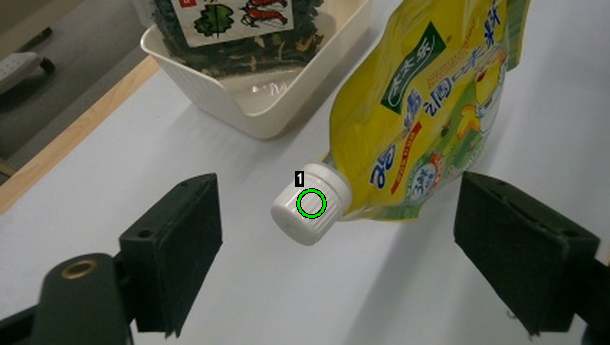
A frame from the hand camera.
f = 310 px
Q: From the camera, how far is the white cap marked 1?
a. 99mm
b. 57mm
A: a.
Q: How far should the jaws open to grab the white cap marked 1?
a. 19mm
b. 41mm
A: a.
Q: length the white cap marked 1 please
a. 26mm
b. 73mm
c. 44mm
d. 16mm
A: a.
